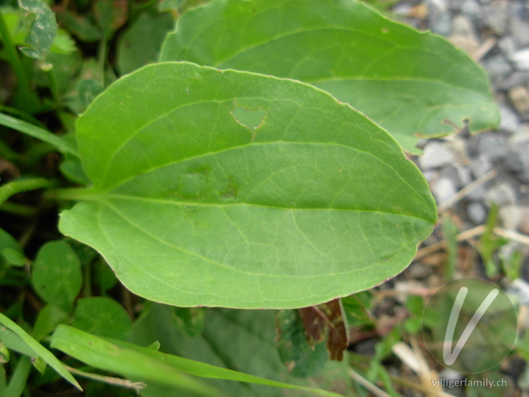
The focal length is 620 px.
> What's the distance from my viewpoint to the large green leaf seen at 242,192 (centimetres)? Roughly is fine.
17 cm
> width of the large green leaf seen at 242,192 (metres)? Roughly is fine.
0.06 m
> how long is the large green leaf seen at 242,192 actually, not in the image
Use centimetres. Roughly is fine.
10 cm
